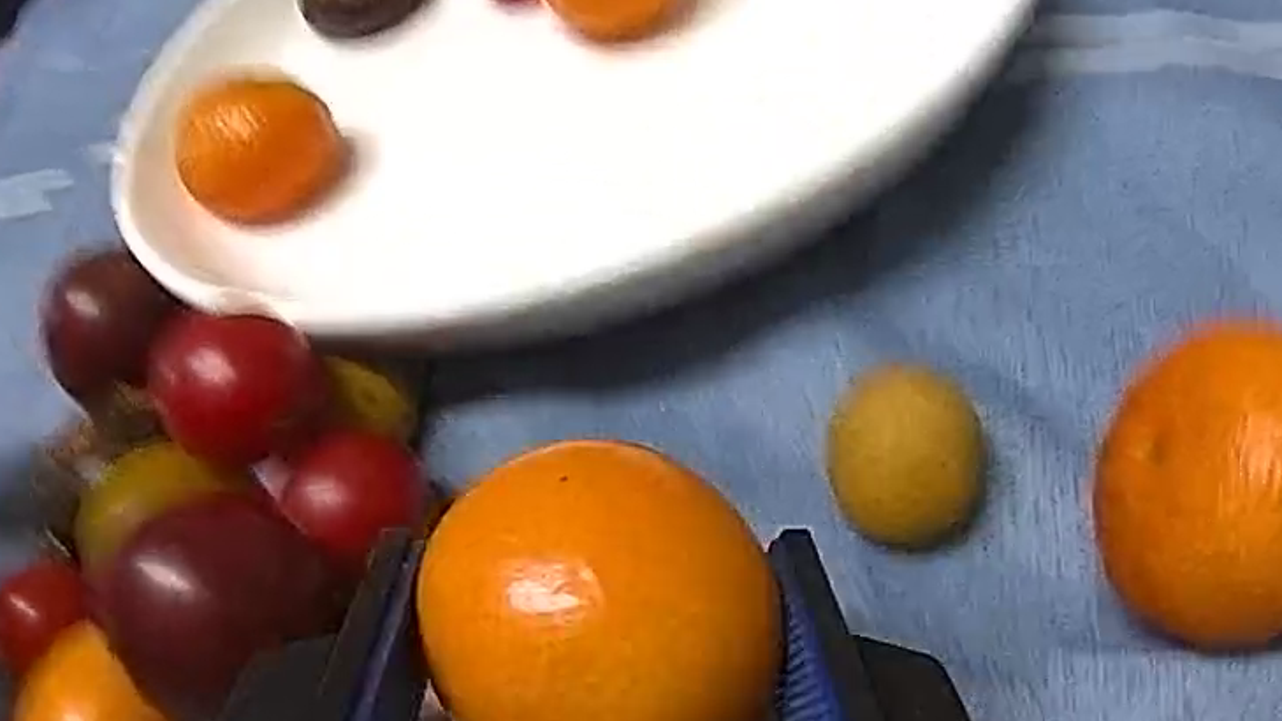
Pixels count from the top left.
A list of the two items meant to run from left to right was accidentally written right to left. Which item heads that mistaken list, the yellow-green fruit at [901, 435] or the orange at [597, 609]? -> the yellow-green fruit
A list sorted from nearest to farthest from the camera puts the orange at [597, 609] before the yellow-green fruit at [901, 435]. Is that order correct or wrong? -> correct
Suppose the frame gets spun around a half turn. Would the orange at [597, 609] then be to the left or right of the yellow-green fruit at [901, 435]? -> right
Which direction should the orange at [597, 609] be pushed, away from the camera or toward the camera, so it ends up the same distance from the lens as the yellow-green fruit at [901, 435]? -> away from the camera
